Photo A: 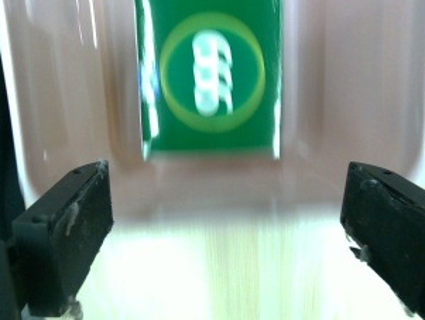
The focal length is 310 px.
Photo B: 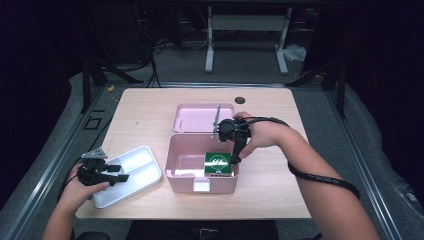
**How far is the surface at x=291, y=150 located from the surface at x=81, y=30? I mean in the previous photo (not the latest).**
approximately 18.4 cm

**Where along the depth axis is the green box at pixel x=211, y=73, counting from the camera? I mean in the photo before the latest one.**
approximately 14.6 cm

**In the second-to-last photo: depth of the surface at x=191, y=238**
approximately 25.8 cm

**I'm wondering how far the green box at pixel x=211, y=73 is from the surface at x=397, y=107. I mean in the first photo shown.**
approximately 18.1 cm

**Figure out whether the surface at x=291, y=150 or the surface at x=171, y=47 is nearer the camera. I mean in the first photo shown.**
the surface at x=171, y=47

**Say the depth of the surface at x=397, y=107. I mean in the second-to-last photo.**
approximately 25.0 cm

